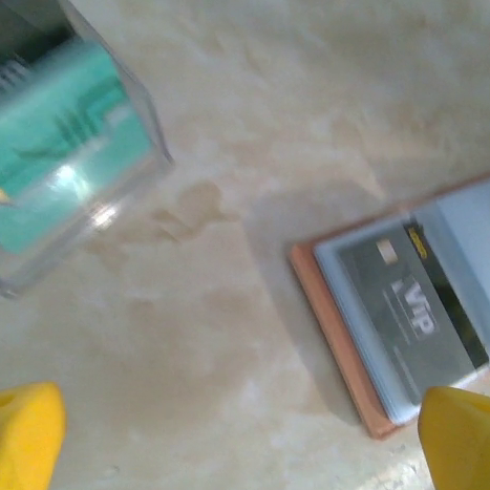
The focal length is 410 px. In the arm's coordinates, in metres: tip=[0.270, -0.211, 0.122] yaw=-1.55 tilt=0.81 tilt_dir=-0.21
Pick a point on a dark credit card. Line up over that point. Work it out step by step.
Dark credit card: pixel (411, 315)
Going straight down, the gripper lands at: (189, 400)
Error right in the picture ~ 0.112 m
Error up in the picture ~ 0.042 m
Picture right, in the arm's axes = (cos(yaw), sin(yaw)) = (cos(-1.55), sin(-1.55)) = (0.021, -1.000)
Picture up, in the arm's axes = (-sin(yaw), cos(yaw)) = (1.000, 0.021)
Move = error right * picture right + error up * picture up = 0.112 * (0.021, -1.000) + 0.042 * (1.000, 0.021) = (0.044, -0.111) m
Target = tip + move = (0.270, -0.211) + (0.044, -0.111) = (0.314, -0.322) m
Distance to move = sqrt(0.044**2 + (-0.111)**2) = 0.119 m
Lined up before moving (within 0.02 m)? 0.119 >= 0.02, so no
